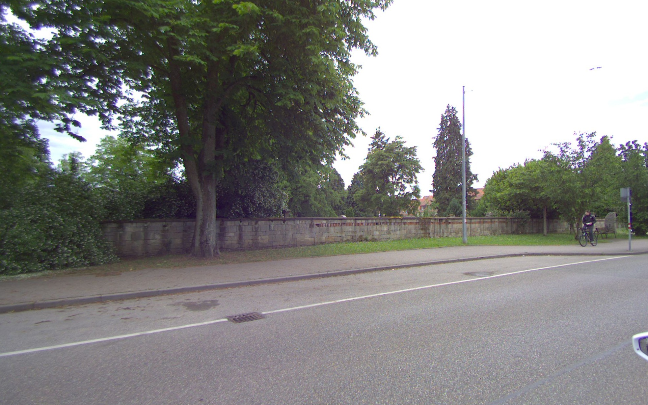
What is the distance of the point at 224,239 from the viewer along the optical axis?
14.0 meters

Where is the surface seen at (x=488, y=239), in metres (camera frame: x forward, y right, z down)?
(19.12, 9.32, 1.89)

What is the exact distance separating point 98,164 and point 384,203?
4340 centimetres

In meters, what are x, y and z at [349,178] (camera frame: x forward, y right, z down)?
(71.71, 4.95, -5.50)

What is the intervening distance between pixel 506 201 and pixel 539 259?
15254 millimetres

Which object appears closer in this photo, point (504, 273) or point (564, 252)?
point (504, 273)

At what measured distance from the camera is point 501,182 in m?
29.7

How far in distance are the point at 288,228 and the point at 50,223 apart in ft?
28.2

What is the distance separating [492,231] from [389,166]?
3500 centimetres

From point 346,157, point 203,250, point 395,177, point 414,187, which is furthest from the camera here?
point 395,177

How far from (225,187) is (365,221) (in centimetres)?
760

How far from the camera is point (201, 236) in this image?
1162 centimetres

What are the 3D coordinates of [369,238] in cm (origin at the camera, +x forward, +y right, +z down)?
(1816, 233, 178)

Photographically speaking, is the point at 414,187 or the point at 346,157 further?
the point at 414,187

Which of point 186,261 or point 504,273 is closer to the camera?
point 504,273

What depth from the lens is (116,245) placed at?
12.0 metres

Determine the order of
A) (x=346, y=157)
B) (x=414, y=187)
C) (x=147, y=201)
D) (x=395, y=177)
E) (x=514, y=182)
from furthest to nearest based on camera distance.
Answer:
(x=395, y=177) > (x=414, y=187) > (x=514, y=182) > (x=346, y=157) > (x=147, y=201)

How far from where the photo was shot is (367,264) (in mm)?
10227

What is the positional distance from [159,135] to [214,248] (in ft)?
24.5

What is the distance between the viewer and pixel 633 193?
25910 mm

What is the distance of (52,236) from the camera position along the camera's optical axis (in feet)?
30.3

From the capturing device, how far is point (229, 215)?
14.2 meters

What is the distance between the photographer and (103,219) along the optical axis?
11.8m
